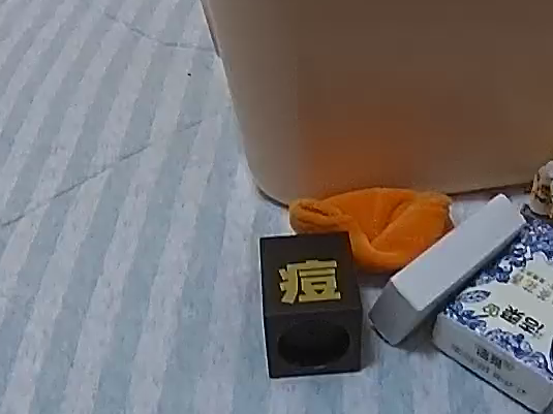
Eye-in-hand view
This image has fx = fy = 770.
Would someone who claims the tan plastic bin @ (431, 17) lies right of the image centre be mistaken? Answer: No
Should a planner that only sees the right half of the picture be able to grasp the blue-and-white patterned carton @ (523, 324)? Answer: Yes
What sign is the blue-and-white patterned carton @ (523, 324)'s horizontal offset from centre if leftward counts as positive, positive or negative? Answer: Negative
If a report wrongly lists one of the small box @ (310, 287) or the tan plastic bin @ (431, 17) as the smaller, which one does it list? Answer: The tan plastic bin
